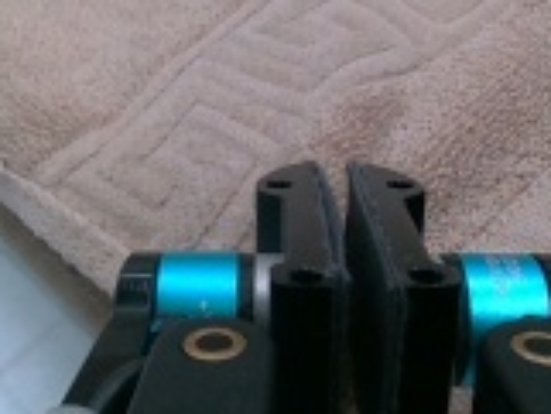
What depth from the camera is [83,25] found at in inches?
7.98

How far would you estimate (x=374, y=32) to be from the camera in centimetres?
20.0

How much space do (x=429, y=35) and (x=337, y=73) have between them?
0.093 feet

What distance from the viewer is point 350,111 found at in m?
0.183

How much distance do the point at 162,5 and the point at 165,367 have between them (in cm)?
16.0

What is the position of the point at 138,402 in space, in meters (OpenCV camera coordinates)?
(-0.012, 0.017, 0.063)

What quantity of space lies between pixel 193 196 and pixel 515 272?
0.328ft

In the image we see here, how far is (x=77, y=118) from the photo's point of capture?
184mm

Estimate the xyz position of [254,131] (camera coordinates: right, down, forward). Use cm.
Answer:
(-0.5, -1.9, 18.3)

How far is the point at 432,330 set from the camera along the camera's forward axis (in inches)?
3.15

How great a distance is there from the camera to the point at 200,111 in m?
0.187

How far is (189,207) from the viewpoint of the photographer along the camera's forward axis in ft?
0.561

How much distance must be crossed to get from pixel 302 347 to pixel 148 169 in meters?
0.104

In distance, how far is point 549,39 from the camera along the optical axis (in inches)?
7.54

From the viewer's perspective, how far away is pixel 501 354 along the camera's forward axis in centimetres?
7.1

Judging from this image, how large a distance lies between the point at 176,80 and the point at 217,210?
0.140 ft

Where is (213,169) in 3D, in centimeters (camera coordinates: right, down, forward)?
(-1.5, -0.9, 17.7)

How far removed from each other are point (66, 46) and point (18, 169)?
1.68 inches
